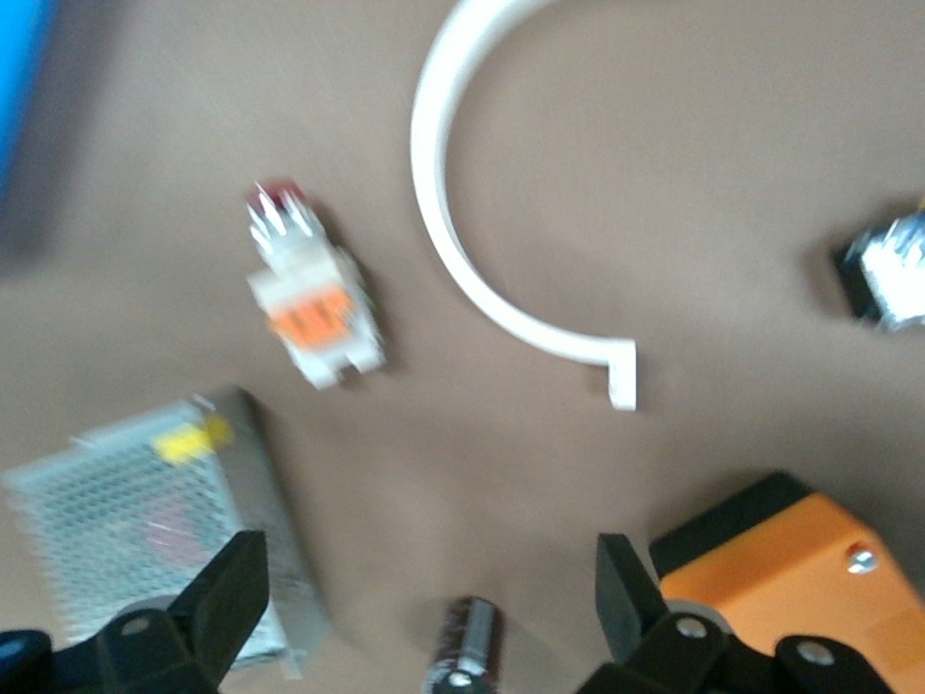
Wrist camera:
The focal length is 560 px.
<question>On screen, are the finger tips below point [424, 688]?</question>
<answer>no</answer>
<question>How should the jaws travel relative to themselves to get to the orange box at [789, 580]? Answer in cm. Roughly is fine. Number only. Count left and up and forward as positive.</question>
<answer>-12, -2, 3</answer>
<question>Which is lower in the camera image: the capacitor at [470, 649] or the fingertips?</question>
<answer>the capacitor at [470, 649]</answer>
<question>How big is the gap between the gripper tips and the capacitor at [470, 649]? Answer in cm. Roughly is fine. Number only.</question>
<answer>9</answer>
